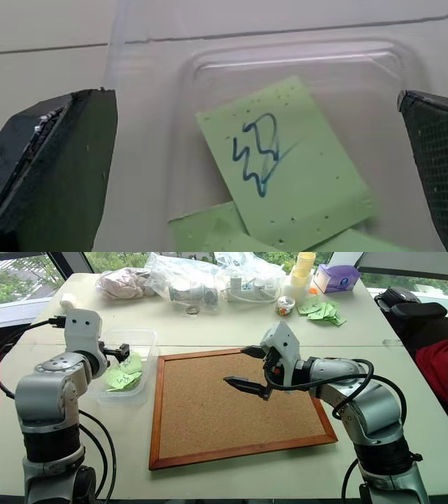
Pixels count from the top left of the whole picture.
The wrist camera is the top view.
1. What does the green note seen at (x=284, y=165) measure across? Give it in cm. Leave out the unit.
4.9
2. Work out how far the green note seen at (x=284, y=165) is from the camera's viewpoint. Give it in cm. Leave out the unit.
17.7
